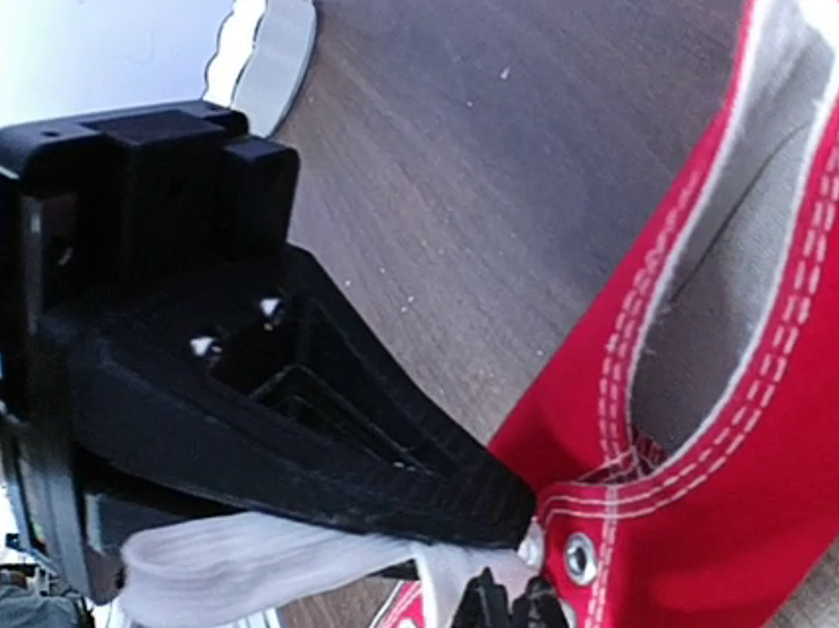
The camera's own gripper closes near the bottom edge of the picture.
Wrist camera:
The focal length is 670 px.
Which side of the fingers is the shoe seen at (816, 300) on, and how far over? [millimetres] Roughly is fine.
I'd say 38 millimetres right.

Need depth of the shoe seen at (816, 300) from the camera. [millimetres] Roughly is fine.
77 millimetres.

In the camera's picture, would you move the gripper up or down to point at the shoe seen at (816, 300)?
Up, in its own frame.

